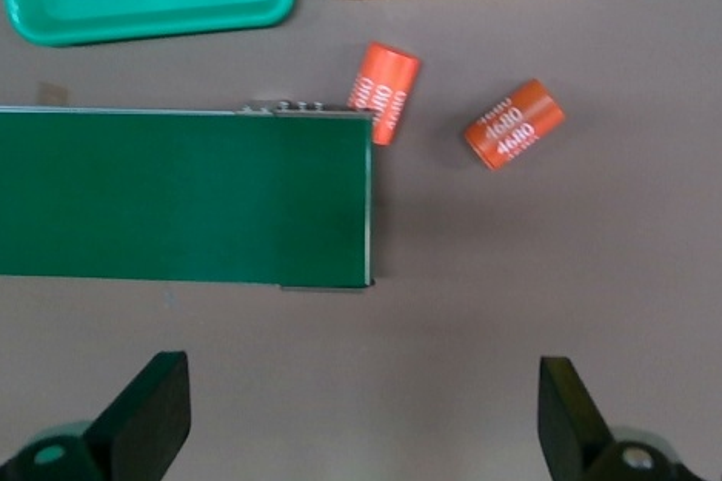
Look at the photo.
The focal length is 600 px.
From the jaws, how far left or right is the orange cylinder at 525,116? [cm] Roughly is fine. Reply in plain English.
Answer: Seen from the wrist camera, the orange cylinder at 525,116 is offset from the fingertips by 12 cm right.
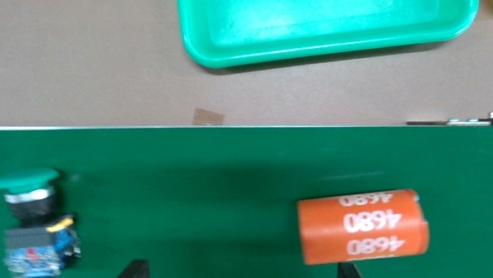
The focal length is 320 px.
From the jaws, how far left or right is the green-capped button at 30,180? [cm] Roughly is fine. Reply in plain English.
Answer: Seen from the wrist camera, the green-capped button at 30,180 is offset from the fingertips by 16 cm left.
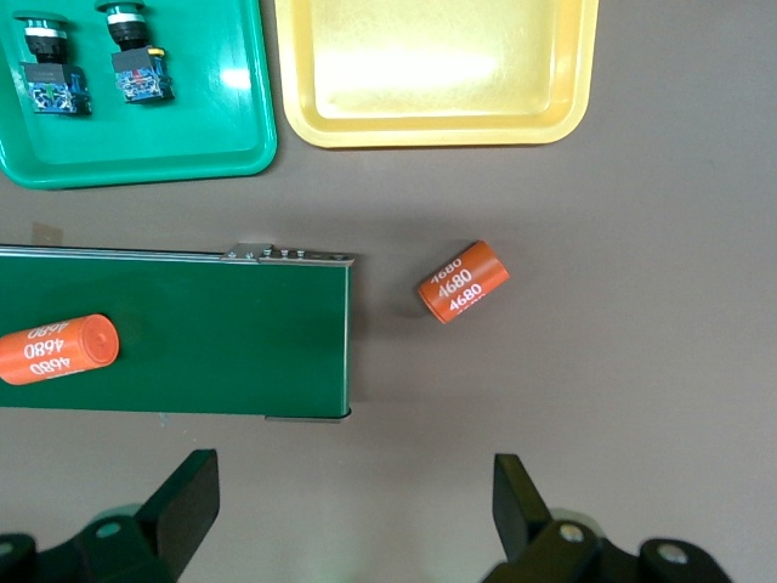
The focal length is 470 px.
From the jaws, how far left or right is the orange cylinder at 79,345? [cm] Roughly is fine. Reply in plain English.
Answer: Seen from the wrist camera, the orange cylinder at 79,345 is offset from the fingertips by 24 cm left.
